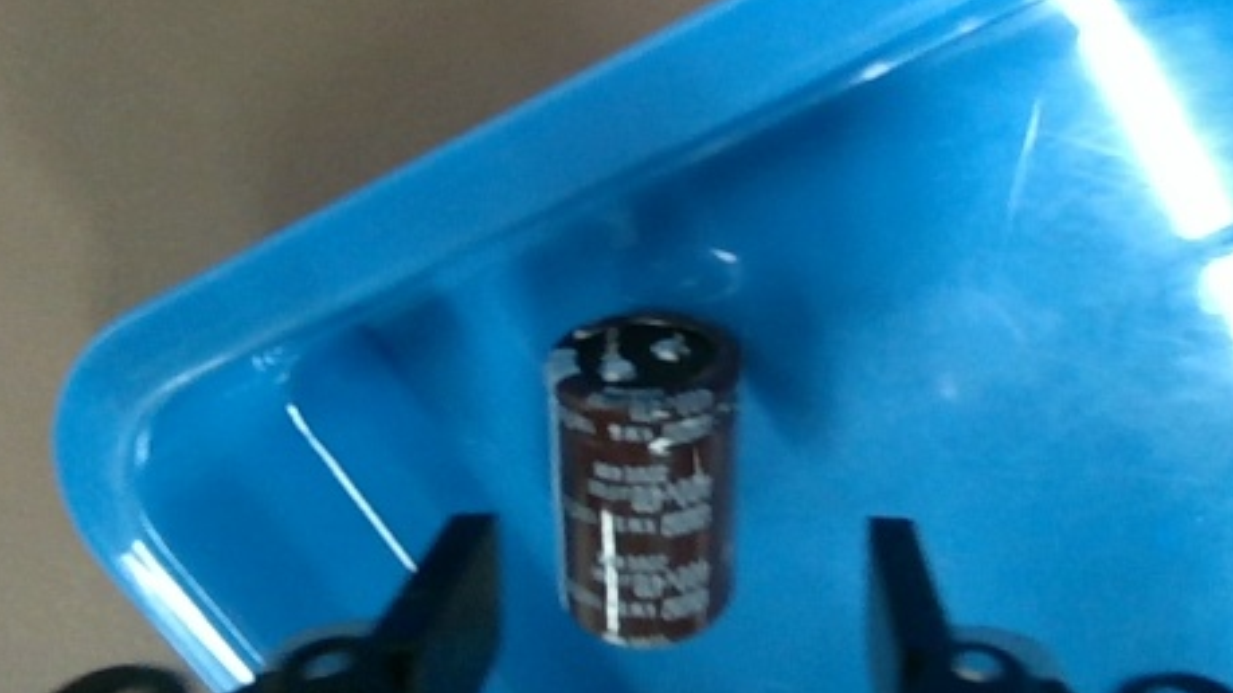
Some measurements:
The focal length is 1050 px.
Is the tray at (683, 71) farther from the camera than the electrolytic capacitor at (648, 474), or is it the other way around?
electrolytic capacitor
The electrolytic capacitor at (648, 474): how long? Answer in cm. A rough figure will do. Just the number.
5
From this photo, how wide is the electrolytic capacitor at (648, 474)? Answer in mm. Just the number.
25
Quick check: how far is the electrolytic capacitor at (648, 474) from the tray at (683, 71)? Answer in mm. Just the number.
56
